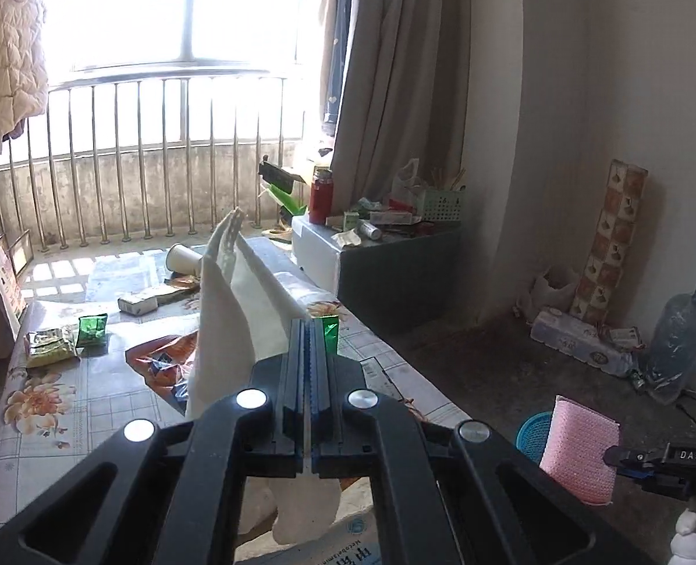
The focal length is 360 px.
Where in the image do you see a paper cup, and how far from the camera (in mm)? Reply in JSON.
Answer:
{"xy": [184, 259], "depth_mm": 761}

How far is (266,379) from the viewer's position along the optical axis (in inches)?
3.50

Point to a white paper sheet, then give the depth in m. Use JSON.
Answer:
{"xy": [231, 315], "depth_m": 0.133}

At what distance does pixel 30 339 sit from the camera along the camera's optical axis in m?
0.399

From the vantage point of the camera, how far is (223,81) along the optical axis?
1781 mm

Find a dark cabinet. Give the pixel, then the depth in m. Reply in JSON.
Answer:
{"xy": [400, 274], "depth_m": 1.230}

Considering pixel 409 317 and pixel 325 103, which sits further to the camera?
pixel 325 103

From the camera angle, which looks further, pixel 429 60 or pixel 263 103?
pixel 263 103

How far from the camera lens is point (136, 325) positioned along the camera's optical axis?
21.01 inches

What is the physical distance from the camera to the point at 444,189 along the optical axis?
4.250ft

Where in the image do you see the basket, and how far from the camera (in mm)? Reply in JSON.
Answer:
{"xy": [533, 434], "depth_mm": 765}

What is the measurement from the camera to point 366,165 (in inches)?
53.76

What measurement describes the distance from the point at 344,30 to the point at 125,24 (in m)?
1.313

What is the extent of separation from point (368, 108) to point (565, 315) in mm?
1220

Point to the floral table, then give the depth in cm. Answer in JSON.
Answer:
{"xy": [74, 396], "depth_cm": 36.1}

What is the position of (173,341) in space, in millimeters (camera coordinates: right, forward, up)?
(-210, 396, -77)

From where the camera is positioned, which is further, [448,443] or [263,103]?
[263,103]

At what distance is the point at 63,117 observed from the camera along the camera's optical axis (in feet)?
4.548

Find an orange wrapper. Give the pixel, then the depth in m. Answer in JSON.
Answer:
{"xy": [161, 361], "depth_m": 0.354}

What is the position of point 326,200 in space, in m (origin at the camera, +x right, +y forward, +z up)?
(-0.073, 1.236, 0.287)

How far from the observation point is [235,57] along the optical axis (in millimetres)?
1833

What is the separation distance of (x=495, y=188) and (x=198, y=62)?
71.88 inches

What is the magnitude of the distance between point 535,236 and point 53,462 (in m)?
1.714
